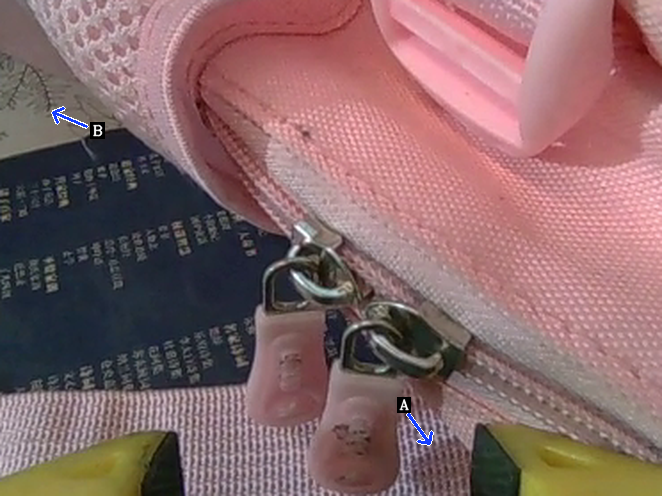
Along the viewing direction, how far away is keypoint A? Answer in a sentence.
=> It's about 13.1 cm away.
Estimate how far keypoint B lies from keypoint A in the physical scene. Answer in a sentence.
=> I'd say 17.5 cm.
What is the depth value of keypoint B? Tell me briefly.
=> 23.6 cm.
